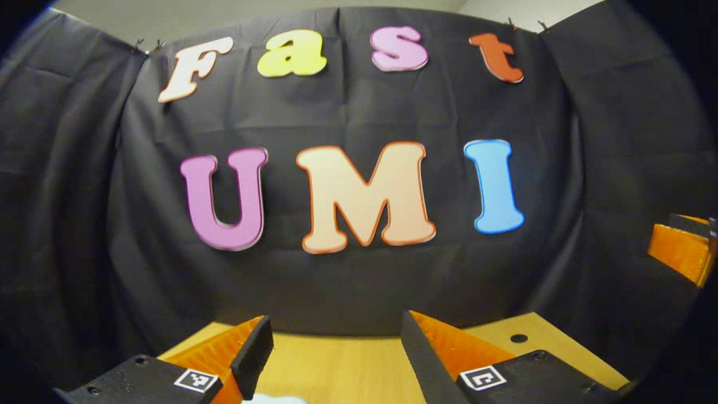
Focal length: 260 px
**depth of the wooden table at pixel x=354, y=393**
39.0 cm

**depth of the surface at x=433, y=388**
7.6 cm

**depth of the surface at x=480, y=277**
64.0 cm

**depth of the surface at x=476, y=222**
64.4 cm

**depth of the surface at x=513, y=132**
65.7 cm

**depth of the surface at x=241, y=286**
65.6 cm

